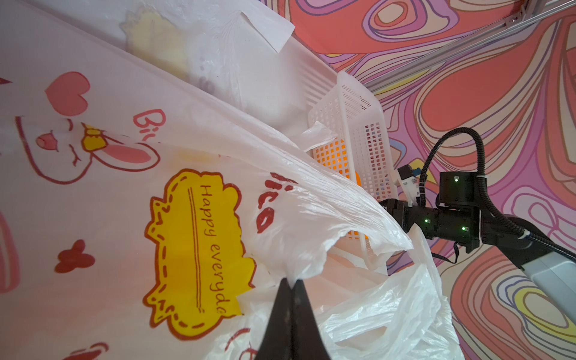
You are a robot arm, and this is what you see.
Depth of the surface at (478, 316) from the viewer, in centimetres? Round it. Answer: 58 cm.
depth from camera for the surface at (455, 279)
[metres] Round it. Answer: 0.61 m.
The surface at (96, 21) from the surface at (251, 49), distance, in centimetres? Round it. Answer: 21 cm.
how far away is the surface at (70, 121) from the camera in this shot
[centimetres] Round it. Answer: 18 cm.
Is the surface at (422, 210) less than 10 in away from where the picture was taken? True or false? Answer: False.
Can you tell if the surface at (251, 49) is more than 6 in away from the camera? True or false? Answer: True.
